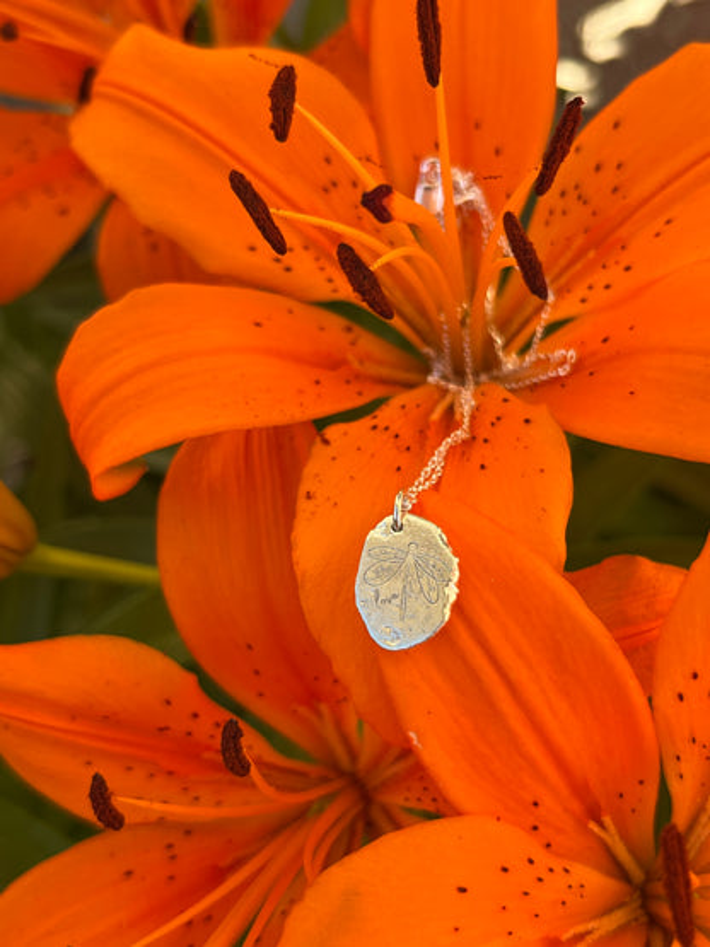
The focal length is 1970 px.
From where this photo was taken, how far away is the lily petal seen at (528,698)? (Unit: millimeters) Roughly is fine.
About 281 mm.

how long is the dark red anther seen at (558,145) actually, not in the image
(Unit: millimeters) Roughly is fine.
About 17 mm.

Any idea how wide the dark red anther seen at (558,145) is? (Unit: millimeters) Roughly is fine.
About 3 mm.

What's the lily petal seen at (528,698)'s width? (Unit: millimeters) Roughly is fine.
About 32 mm.

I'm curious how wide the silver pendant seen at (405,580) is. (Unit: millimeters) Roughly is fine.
About 14 mm.

